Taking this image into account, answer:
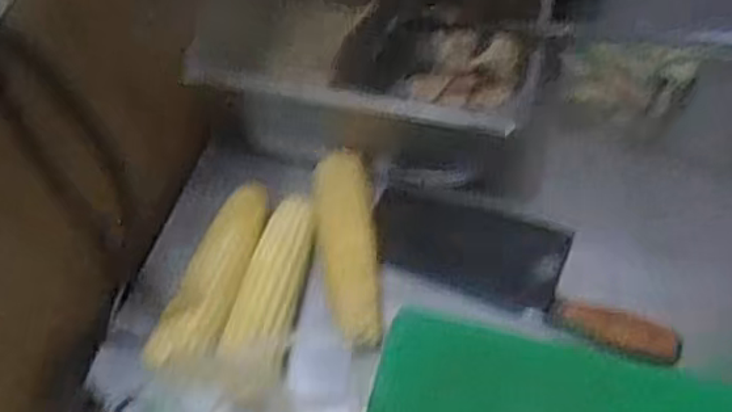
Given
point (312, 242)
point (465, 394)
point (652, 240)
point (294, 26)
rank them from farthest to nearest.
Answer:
point (294, 26) → point (652, 240) → point (312, 242) → point (465, 394)

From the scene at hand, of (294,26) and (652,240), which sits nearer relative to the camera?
(652,240)

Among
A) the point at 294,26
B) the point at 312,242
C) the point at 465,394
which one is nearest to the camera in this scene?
the point at 465,394

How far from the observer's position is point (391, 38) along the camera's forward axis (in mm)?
881

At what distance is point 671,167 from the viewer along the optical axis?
80.5cm

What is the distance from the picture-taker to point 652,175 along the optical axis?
0.807 m

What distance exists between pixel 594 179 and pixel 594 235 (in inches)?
2.57

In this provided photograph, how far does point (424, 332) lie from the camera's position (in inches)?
26.67

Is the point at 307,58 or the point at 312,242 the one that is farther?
the point at 307,58

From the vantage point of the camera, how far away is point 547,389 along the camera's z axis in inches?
25.71

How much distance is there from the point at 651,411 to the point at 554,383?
81 millimetres

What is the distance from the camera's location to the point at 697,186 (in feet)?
2.629

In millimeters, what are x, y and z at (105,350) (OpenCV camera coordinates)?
(-242, 134, 715)

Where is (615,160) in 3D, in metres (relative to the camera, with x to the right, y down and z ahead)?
(0.262, -0.047, 0.808)

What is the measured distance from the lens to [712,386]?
648 mm

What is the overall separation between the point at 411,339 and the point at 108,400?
272 millimetres

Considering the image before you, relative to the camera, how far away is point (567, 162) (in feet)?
2.656

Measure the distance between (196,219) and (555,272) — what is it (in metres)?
0.358

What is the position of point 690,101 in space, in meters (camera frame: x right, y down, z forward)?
(0.333, -0.107, 0.790)

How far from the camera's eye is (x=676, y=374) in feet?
2.166

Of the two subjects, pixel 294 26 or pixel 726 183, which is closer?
pixel 726 183

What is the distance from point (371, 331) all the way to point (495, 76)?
13.09 inches

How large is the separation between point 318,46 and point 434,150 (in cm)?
21.4
